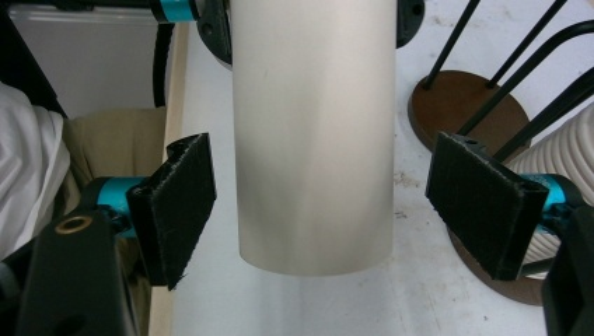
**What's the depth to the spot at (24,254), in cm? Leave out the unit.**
6

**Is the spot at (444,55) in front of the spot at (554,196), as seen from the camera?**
No.

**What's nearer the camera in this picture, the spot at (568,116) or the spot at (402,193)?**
spot at (402,193)

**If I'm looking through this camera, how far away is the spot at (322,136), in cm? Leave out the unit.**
9

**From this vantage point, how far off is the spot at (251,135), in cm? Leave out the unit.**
10

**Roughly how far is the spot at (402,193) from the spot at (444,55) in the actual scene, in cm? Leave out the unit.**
12

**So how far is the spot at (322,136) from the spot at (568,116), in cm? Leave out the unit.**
33

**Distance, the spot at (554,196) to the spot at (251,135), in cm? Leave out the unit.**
8

